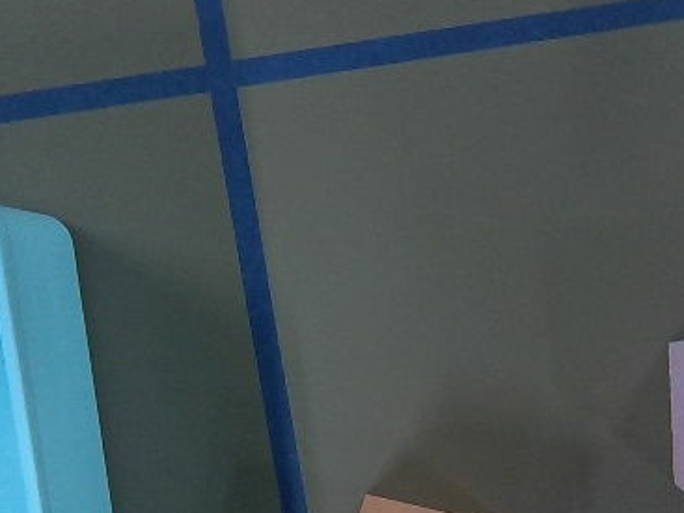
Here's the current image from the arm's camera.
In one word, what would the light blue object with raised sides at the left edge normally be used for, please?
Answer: Storage
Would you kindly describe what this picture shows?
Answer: A grey surface is marked with crossing dark blue lines, with part of a light blue container at the left, a corner of a tan-orange object at the bottom and a pale purple object at the right edge.
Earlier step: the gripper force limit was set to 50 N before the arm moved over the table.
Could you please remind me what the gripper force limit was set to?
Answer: 50 N
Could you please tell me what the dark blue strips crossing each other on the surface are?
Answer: Strips of tape
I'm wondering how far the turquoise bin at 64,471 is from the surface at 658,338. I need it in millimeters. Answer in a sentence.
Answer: distance from the surface at 658,338 to the turquoise bin at 64,471 is roughly 229 millimeters
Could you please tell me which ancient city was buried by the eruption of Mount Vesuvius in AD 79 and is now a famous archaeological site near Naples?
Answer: The city was Pompeii.
